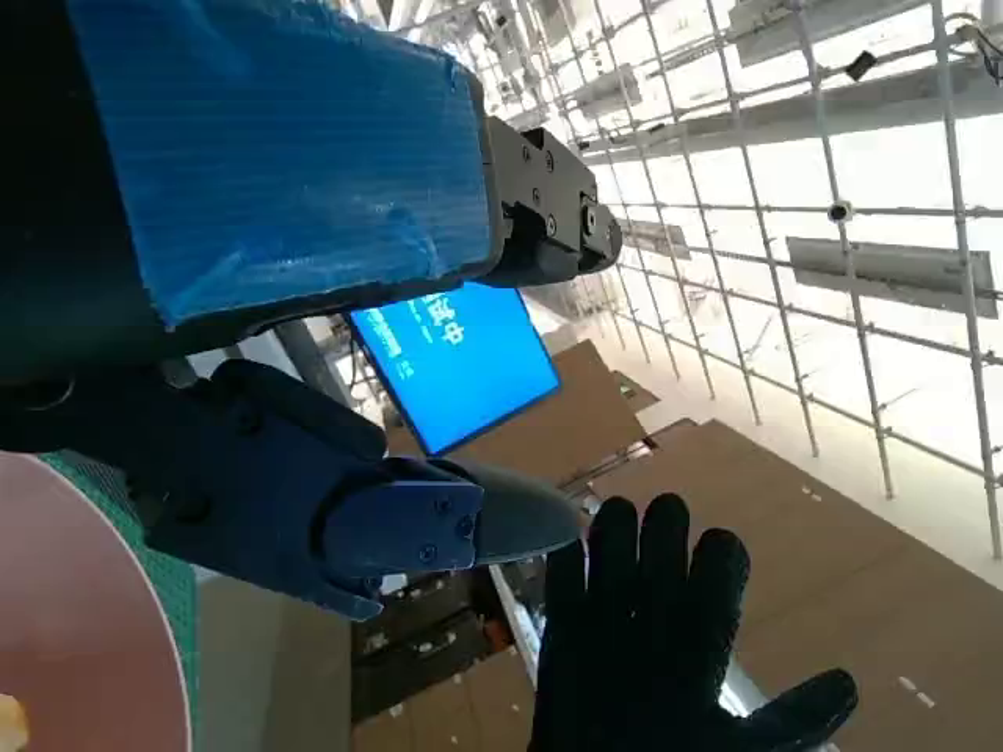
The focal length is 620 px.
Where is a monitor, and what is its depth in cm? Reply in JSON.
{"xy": [461, 359], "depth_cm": 128.5}
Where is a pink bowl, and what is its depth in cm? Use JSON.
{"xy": [88, 654], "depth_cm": 28.3}
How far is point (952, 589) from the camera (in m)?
2.289
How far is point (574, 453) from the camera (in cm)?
341.7
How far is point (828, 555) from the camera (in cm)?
257.4
